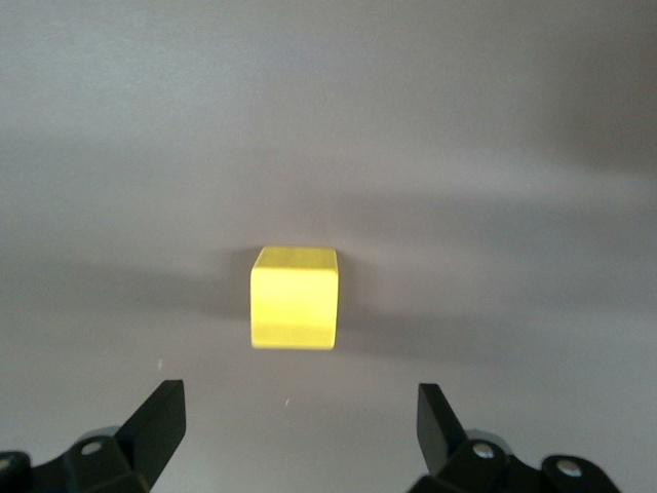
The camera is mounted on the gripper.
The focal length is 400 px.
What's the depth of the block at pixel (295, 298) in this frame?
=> around 0.23 meters
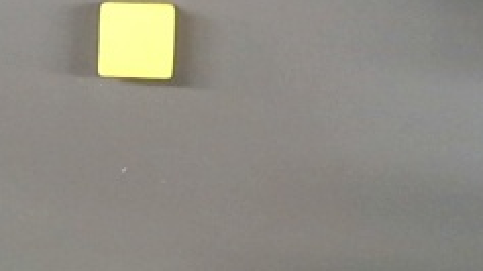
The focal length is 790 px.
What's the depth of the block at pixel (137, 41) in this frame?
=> around 0.52 meters
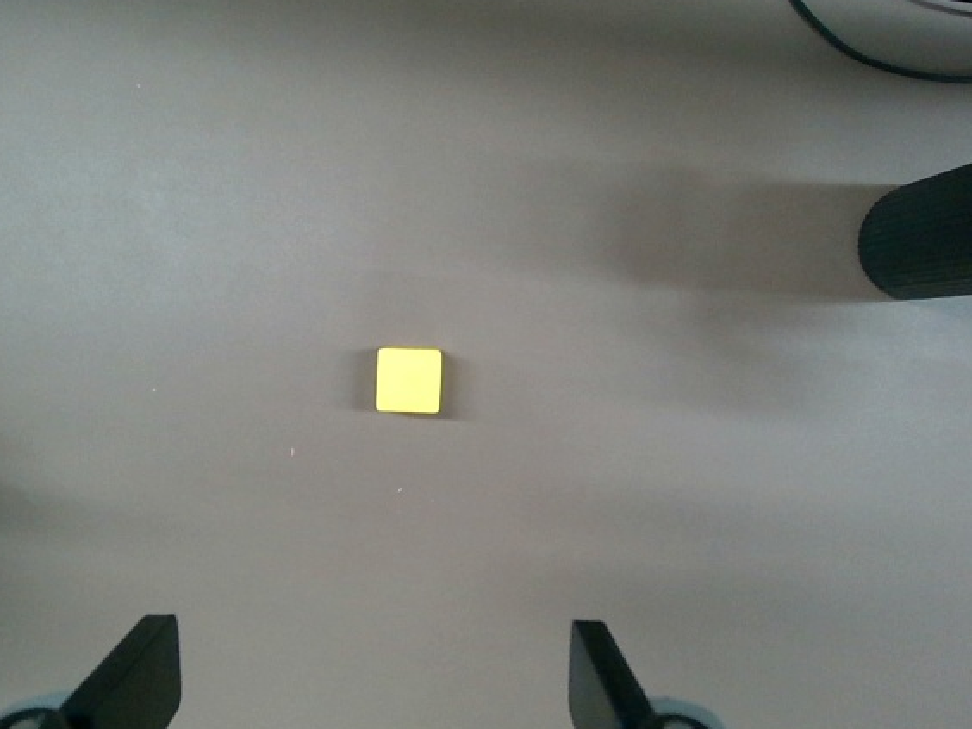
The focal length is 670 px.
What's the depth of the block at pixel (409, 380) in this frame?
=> around 0.52 meters
